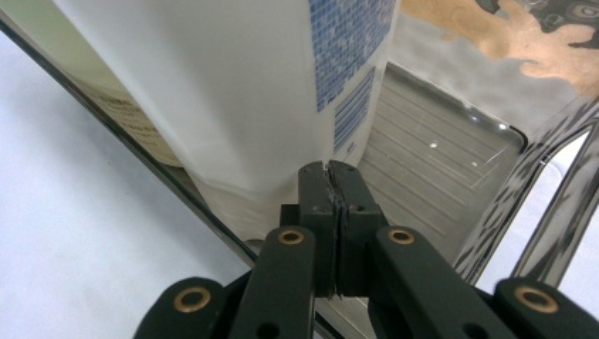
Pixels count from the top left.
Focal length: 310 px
[request] Find out if point [524, 322] is farther than 0.8 inches from the camera
Write 1 for yes and 0 for no.
[reply] 1
[request] Is point [331, 314] or is point [50, 14] the farther one from the camera? Use a full sentence.
[reply] Measured from the camera, the farther of point [331, 314] and point [50, 14] is point [331, 314].
[request] How far is point [33, 195] to point [524, 322]? Measure in inches. Tell me briefly.
[reply] distance from point [33, 195] to point [524, 322] is roughly 9.0 inches
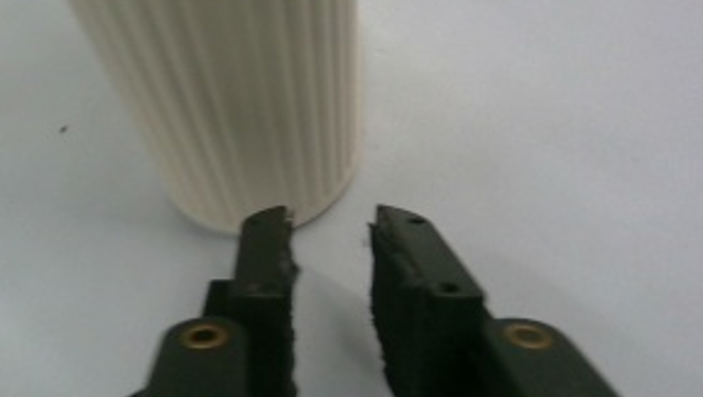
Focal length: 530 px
[request] Find out if point [52, 378] is farther than 3 inches from the camera
Write 1 for yes and 0 for no.
[reply] 1
[request] Is the cream ribbed bottle located at [221, 62] or is point [525, 234] the farther one from the camera? Use a full sentence.
[reply] Measured from the camera, the farther of the cream ribbed bottle located at [221, 62] and point [525, 234] is point [525, 234].
[request] How far is the cream ribbed bottle located at [221, 62] to point [268, 275]? Measure in inches. Use a full sentence.
[reply] distance from the cream ribbed bottle located at [221, 62] to point [268, 275] is roughly 1.5 inches
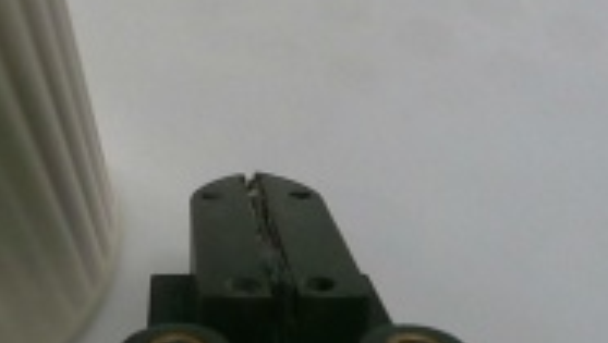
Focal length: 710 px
[request] Find out if point [469, 253] is farther than 10 inches from the camera
Write 1 for yes and 0 for no.
[reply] 0
[request] How far is point [295, 63] to point [469, 253]? Measure in inches. Tell me briefly.
[reply] distance from point [295, 63] to point [469, 253] is roughly 2.0 inches
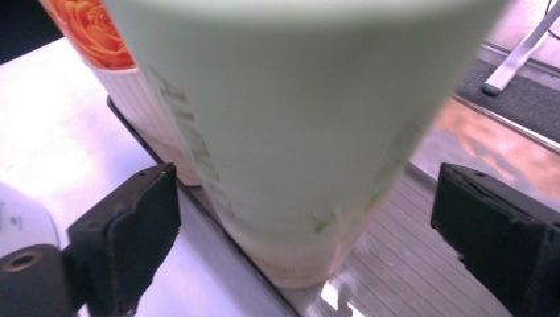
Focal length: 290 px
[request] Find out if point [213, 209] is farther than 7 inches from the camera
Write 1 for yes and 0 for no.
[reply] 1
[request] How far is the metal tray located at [408, 263] to point [447, 268]? Measure in inches. Use a full sentence.
[reply] distance from the metal tray located at [408, 263] to point [447, 268] is roughly 1.0 inches
